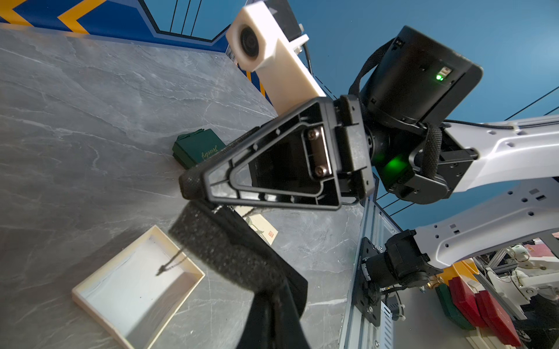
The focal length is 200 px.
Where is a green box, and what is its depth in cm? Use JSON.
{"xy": [195, 146], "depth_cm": 34.0}
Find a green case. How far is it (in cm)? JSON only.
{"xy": [451, 310], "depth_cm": 56.3}
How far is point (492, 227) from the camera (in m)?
0.30
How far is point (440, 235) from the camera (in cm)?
35.1
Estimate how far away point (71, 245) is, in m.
0.21
